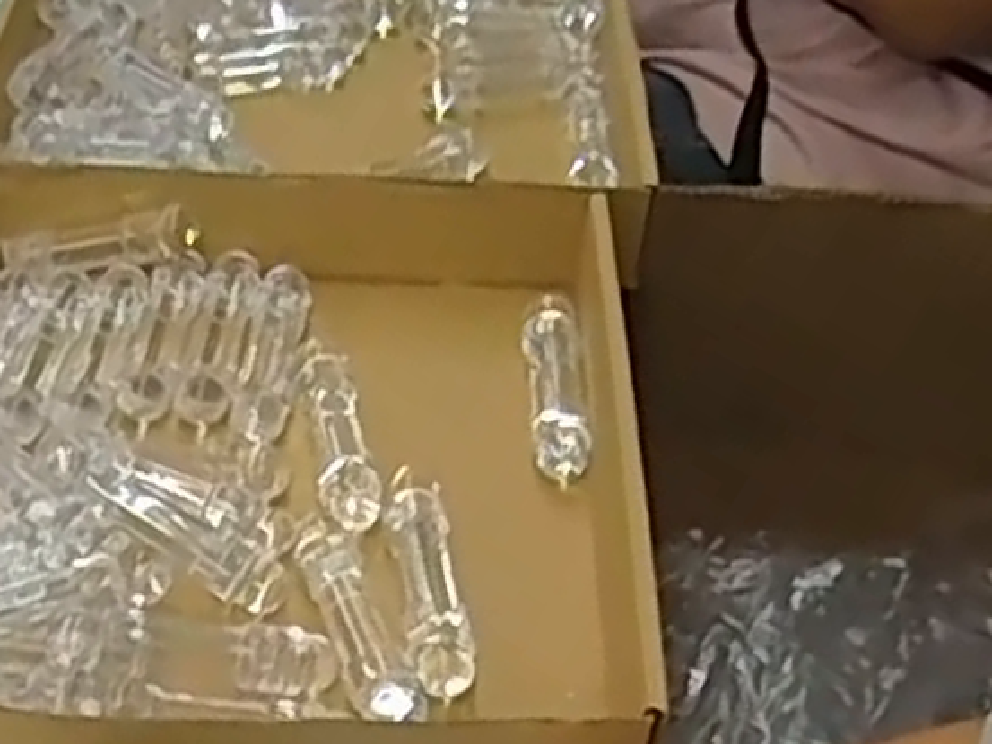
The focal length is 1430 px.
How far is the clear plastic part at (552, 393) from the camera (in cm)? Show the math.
Edges: (546, 295), (566, 489)
Actual span ≈ 8.0 cm
Apparent span = √((566 − 546)² + (489 − 295)²) = 195 px
Distance from the camera = focal length × actual span ÷ apparent span = 1430 × 8.0 ÷ 195 = 58.7 cm
